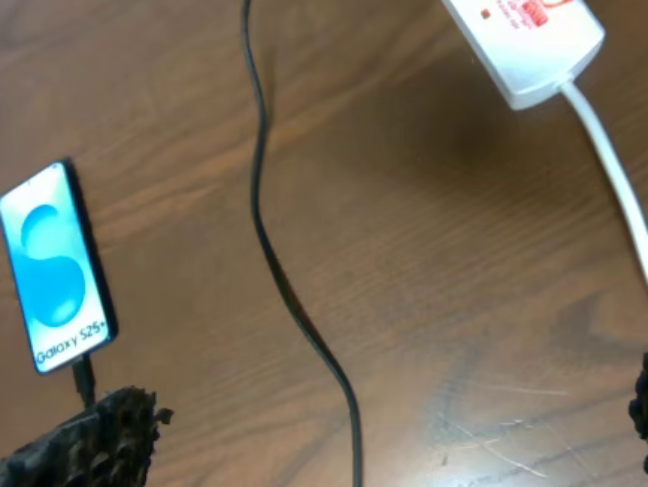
Query: Figure out the distance from the fingertips to the phone.
1) 7 inches 2) 32 inches 3) 15 inches 4) 3 inches
Result: 3) 15 inches
Query: Figure out the distance from the fingertips to the small white adapter at (533, 30).
1) 10 inches 2) 6 inches
Result: 1) 10 inches
